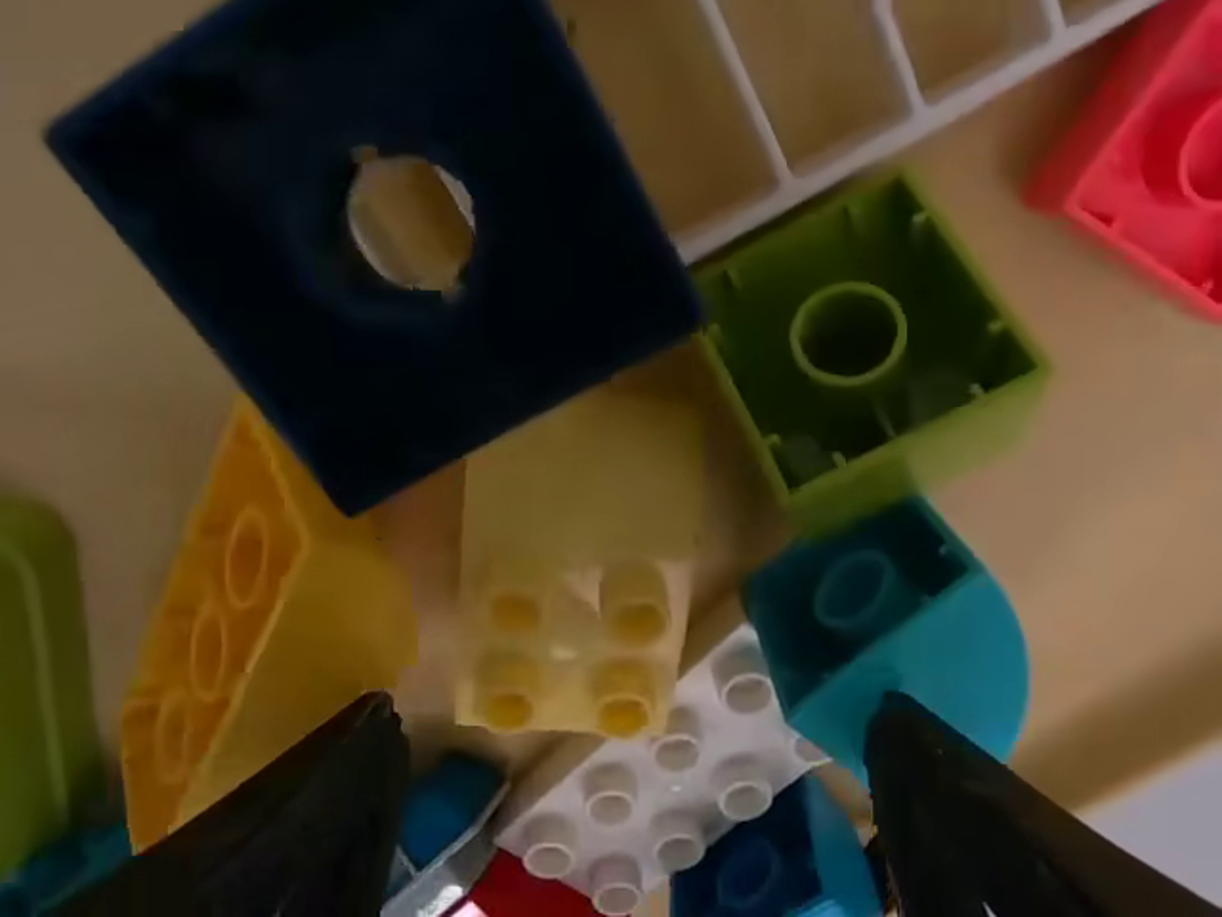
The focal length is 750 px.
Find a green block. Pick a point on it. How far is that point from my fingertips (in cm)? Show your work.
Where the fingertips would meet: at (631, 736), depth ≈ 9.5 cm
Green block: at (875, 371), depth ≈ 8.6 cm
Ahead = object depth − fingertip depth = 8.6 − 9.5 = -0.9 cm
Right of the fingertips ≈ 2.8 cm
Down from the fingertips ≈ -4.5 cm
Total distance = √(ahead² + right² + down²) = √((-0.9)² + 2.8² + (-4.5)²) = 5.4 cm
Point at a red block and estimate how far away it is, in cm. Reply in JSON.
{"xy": [1135, 172], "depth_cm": 9.1}
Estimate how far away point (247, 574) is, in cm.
9.2
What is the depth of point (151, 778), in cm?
10.2
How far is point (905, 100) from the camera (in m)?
0.084
